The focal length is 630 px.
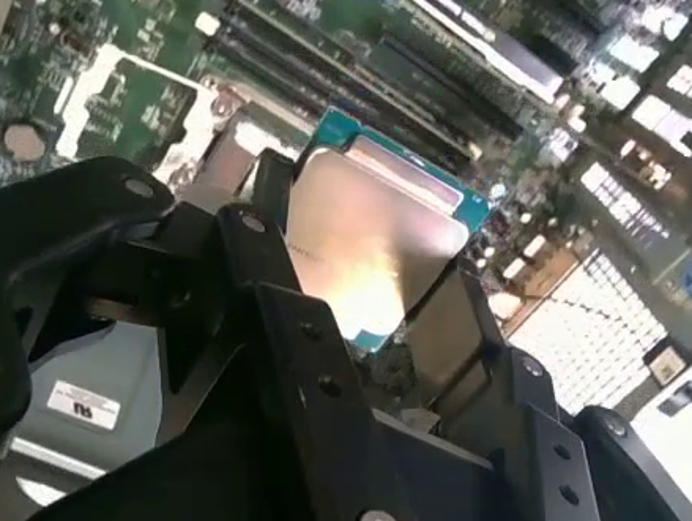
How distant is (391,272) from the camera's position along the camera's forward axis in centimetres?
14.9

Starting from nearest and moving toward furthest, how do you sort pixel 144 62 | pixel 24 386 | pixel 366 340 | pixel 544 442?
pixel 24 386
pixel 544 442
pixel 366 340
pixel 144 62

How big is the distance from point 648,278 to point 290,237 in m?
0.21

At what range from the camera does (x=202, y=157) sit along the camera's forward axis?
1.083 feet

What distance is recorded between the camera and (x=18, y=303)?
7.9cm

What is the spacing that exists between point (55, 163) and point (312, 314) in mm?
292

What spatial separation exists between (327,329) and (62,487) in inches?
8.13

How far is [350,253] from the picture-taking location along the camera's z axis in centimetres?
14.5

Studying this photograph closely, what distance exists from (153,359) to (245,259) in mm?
242

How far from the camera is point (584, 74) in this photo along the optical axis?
32.1 cm

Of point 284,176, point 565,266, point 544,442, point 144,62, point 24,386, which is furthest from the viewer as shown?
point 565,266

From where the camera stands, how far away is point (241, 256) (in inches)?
3.88

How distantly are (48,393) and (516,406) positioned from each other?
230mm

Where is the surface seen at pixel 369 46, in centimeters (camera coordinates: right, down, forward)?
(1.2, -10.6, 30.9)

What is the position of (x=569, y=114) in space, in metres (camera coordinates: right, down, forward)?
(0.095, -0.062, 0.264)

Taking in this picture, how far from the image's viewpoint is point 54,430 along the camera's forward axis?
254 mm

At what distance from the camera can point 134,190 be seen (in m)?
0.10

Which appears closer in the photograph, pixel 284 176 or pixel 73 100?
pixel 284 176

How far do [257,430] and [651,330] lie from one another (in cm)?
24.0

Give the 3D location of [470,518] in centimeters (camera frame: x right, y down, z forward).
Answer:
(1.6, 3.3, 7.9)

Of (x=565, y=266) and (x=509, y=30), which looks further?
(x=565, y=266)

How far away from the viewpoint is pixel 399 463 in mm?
82

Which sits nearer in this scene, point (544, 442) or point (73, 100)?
point (544, 442)
